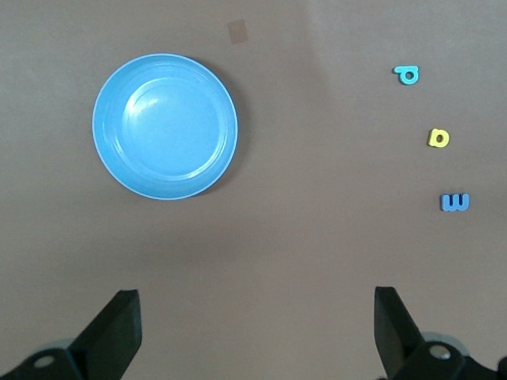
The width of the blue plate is 7.8 inches.
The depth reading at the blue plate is 21.6 inches.
